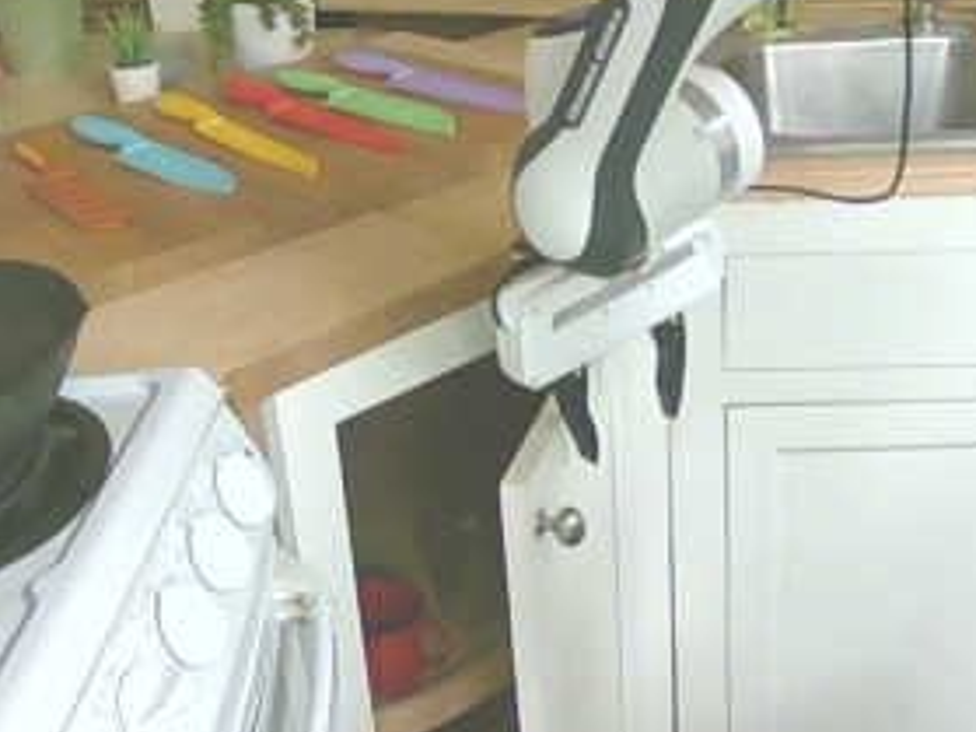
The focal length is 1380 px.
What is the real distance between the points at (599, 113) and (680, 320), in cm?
32.8
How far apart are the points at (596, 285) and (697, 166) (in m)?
0.178
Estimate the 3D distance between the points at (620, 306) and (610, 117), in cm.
26.9
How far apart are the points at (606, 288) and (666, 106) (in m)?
0.263
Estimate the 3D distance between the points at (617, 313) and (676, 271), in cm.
6.1
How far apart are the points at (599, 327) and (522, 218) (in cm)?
18.8
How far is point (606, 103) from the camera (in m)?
0.798
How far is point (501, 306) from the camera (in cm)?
99.1
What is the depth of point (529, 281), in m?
0.997
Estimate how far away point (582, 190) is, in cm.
83.0
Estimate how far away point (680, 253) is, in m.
1.061
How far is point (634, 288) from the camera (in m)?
1.041
